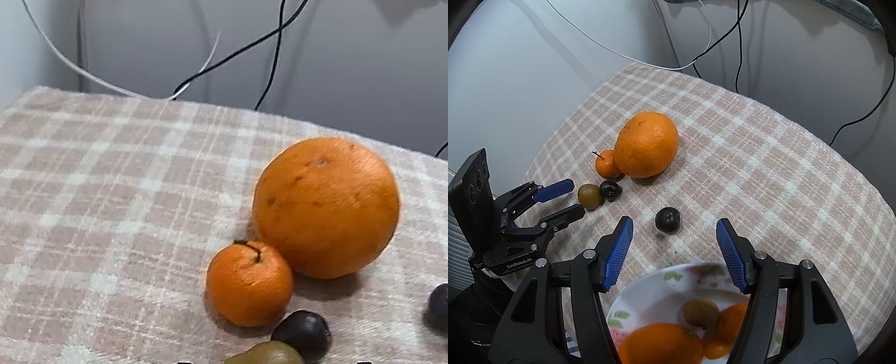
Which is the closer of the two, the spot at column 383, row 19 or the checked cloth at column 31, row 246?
Looks like the checked cloth at column 31, row 246.
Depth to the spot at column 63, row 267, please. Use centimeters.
That's 17.2 centimeters.
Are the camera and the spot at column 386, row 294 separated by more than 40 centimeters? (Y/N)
N
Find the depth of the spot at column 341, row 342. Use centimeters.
The camera is 15.5 centimeters from the spot at column 341, row 342.
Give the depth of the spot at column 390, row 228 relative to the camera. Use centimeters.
Roughly 16.4 centimeters from the viewpoint.
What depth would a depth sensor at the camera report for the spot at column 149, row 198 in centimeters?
Depth: 22.0 centimeters.
